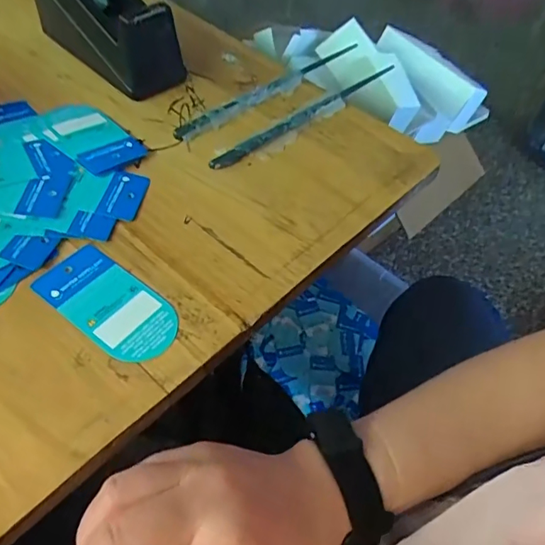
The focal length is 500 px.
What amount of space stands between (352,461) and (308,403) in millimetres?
645

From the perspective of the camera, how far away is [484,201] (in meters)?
1.479

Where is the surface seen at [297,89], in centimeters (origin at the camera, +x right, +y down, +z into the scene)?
(2.3, -17.2, 47.3)

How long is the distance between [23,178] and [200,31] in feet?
0.888

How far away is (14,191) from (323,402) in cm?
68.8

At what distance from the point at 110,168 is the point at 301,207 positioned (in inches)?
5.74

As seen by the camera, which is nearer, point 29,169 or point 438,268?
point 29,169

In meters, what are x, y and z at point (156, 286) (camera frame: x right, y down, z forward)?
(-0.074, 0.009, 0.320)

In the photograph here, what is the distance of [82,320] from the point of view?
300 mm

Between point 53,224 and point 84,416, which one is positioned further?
point 53,224

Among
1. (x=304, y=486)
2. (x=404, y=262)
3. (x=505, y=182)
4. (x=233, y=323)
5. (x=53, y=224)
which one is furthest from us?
(x=505, y=182)

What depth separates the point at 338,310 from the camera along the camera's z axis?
998 mm

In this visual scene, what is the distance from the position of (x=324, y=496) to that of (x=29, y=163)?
303 mm

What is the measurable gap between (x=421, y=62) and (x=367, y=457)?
1004 millimetres

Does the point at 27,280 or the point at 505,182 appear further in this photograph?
the point at 505,182

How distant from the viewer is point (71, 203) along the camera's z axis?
35.1 centimetres

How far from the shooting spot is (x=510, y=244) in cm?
139.1

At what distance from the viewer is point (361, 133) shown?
445mm

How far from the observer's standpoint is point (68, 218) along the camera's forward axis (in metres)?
0.343

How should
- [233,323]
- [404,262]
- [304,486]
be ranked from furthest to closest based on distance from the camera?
1. [404,262]
2. [233,323]
3. [304,486]

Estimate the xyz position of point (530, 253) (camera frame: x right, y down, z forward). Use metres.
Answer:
(0.707, -0.051, 1.380)

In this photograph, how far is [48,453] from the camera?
0.254 m

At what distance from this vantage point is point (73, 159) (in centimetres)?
37.7
